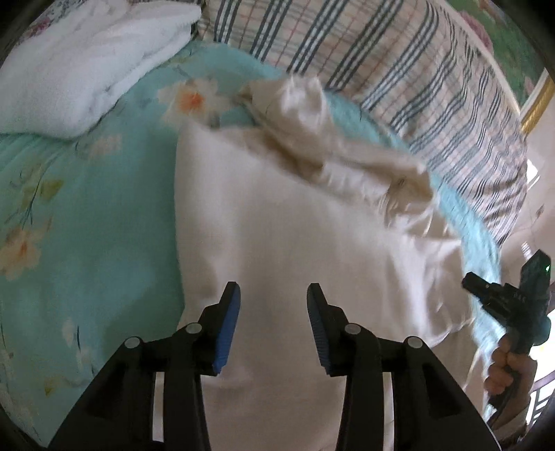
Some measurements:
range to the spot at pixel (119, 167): 15.1 cm
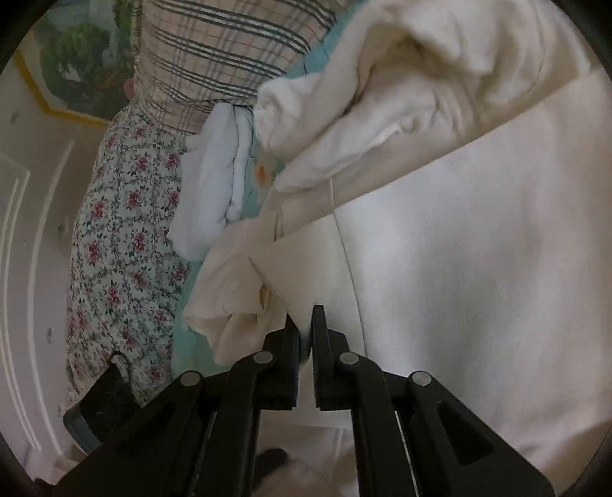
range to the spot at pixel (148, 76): 30.8 cm
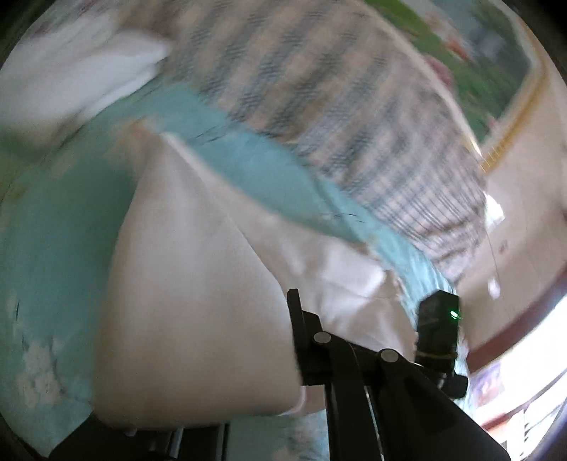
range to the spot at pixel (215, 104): 36.7 cm
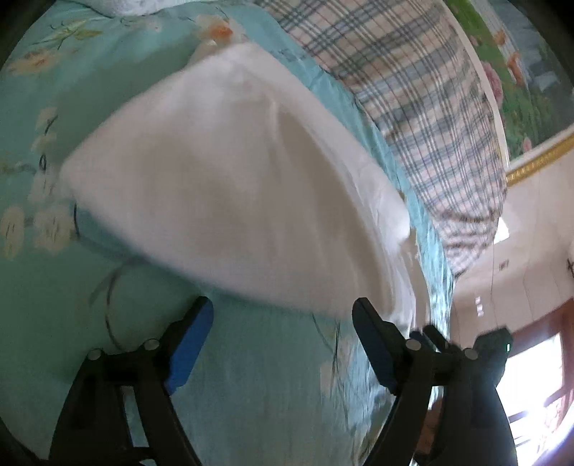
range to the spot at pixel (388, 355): 6.6 cm
